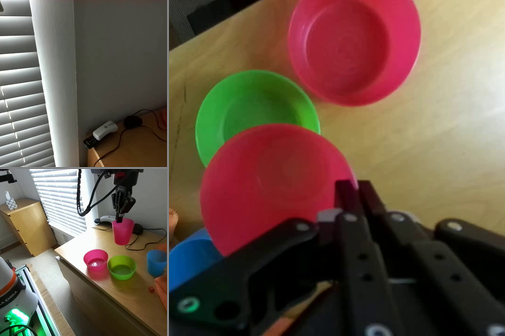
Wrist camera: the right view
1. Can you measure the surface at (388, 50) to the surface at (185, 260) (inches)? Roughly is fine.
11 in
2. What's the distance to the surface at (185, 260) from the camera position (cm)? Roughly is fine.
31 cm
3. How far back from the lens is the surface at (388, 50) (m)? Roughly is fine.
0.36 m
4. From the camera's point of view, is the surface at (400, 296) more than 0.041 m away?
yes
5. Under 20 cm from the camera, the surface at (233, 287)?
yes
